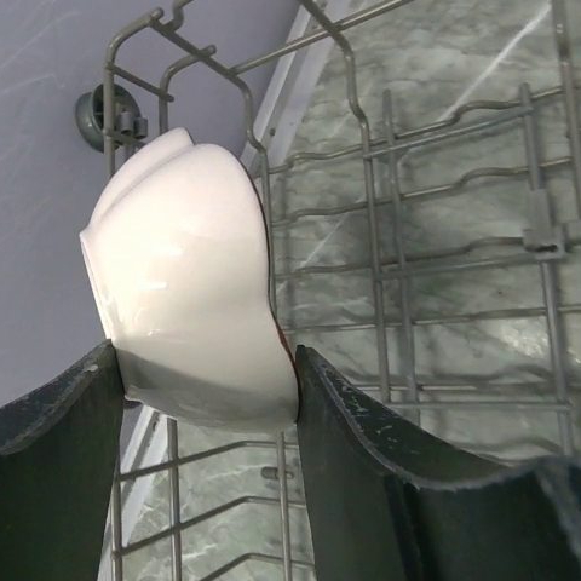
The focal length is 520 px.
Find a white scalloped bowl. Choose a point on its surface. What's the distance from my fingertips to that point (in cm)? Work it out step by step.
Where the fingertips would meet: pixel (214, 355), depth ≈ 14.9 cm
White scalloped bowl: pixel (190, 265), depth ≈ 12.0 cm
Forward = object depth - fingertip depth = 12.0 - 14.9 = -2.9 cm
Right of the fingertips ≈ -0.4 cm
Down from the fingertips ≈ -2.4 cm
Total distance = sqrt(forward^2 + right^2 + down^2) = sqrt((-2.9)^2 + (-0.4)^2 + (-2.4)^2) = 3.8 cm
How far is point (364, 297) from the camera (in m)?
0.253
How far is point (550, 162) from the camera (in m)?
0.210
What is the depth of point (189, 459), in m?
0.240
